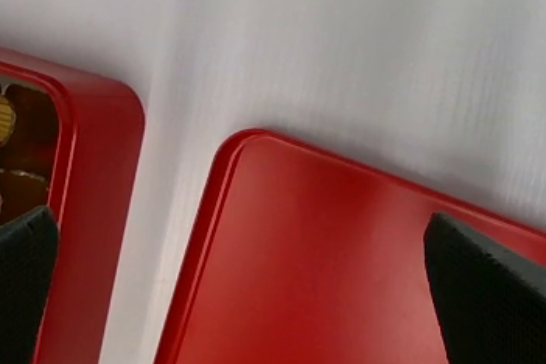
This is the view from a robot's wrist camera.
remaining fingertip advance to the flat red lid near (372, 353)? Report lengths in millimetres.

22mm

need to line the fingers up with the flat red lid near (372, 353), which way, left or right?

Right

